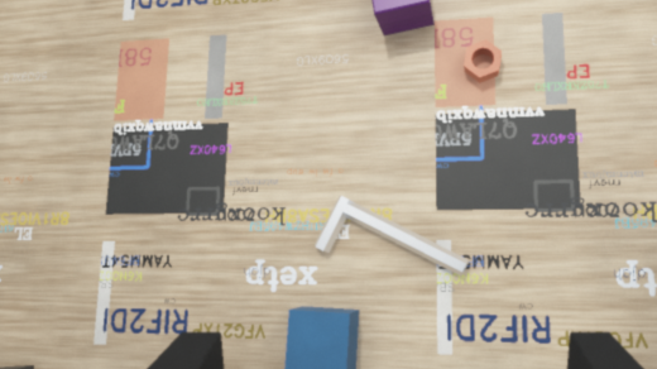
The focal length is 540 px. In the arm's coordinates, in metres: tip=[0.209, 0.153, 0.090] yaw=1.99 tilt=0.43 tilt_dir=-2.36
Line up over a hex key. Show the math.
Hex key: at (388, 231)
Spot straight below the gripper: (443, 309)
Gap right in the picture ≈ -0.029 m
Gap up in the picture ≈ 0.041 m
Picture right, in the arm's axes = (cos(yaw), sin(yaw)) = (cos(1.99), sin(1.99)) = (-0.407, 0.913)
Picture up, in the arm's axes = (-sin(yaw), cos(yaw)) = (-0.913, -0.407)
Move = gap right * picture right + gap up * picture up = -0.029 * (-0.407, 0.913) + 0.041 * (-0.913, -0.407) = (-0.026, -0.043) m
Goal = tip + move = (0.209, 0.153) + (-0.026, -0.043) = (0.183, 0.110) m
Distance to move = sqrt((-0.026)^2 + (-0.043)^2) = 0.050 m
Lined up before moving (within 0.02 m)? 0.050 >= 0.02, so no
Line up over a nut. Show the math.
Nut: at (478, 51)
Spot straight below the gripper: (443, 309)
Gap right in the picture ≈ 0.022 m
Gap up in the picture ≈ 0.142 m
Picture right, in the arm's axes = (cos(yaw), sin(yaw)) = (cos(1.99), sin(1.99)) = (-0.407, 0.913)
Picture up, in the arm's axes = (-sin(yaw), cos(yaw)) = (-0.913, -0.407)
Move = gap right * picture right + gap up * picture up = 0.022 * (-0.407, 0.913) + 0.142 * (-0.913, -0.407) = (-0.139, -0.038) m
Goal = tip + move = (0.209, 0.153) + (-0.139, -0.038) = (0.070, 0.115) m
Distance to move = sqrt((-0.139)^2 + (-0.038)^2) = 0.144 m
Lined up before moving (within 0.02 m)? 0.144 >= 0.02, so no
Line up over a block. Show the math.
Block: at (321, 355)
Spot straight below the gripper: (443, 309)
Gap right in the picture ≈ -0.061 m
Gap up in the picture ≈ -0.021 m
Picture right, in the arm's axes = (cos(yaw), sin(yaw)) = (cos(1.99), sin(1.99)) = (-0.407, 0.913)
Picture up, in the arm's axes = (-sin(yaw), cos(yaw)) = (-0.913, -0.407)
Move = gap right * picture right + gap up * picture up = -0.061 * (-0.407, 0.913) + (-0.021) * (-0.913, -0.407) = (0.044, -0.047) m
Goal = tip + move = (0.209, 0.153) + (0.044, -0.047) = (0.253, 0.106) m
Distance to move = sqrt(0.044^2 + (-0.047)^2) = 0.064 m
Lined up before moving (within 0.02 m)? 0.064 >= 0.02, so no
